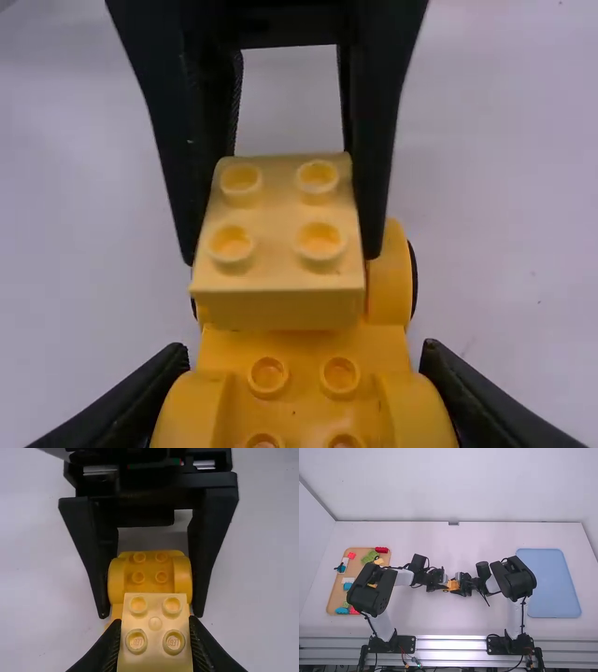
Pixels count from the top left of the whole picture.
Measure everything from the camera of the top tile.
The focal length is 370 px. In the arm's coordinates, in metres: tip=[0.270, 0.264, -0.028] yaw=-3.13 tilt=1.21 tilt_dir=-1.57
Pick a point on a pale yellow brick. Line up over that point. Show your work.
Pale yellow brick: pixel (281, 253)
Going straight down, the gripper lands at: (302, 362)
Offset right in the image ≈ -0.004 m
Offset up in the image ≈ 0.007 m
Image right, in the arm's axes = (cos(yaw), sin(yaw)) = (cos(-3.13), sin(-3.13)) = (-1.000, -0.012)
Image up, in the arm's axes = (-sin(yaw), cos(yaw)) = (0.012, -1.000)
Move = offset right × image right + offset up × image up = -0.004 × (-1.000, -0.012) + 0.007 × (0.012, -1.000) = (0.004, -0.007) m
Target = tip + move = (0.270, 0.264) + (0.004, -0.007) = (0.274, 0.257) m
Distance to move = √(0.004² + (-0.007)²) = 0.008 m
Lined up to begin with (within 0.02 m)? 0.008 < 0.02, so yes
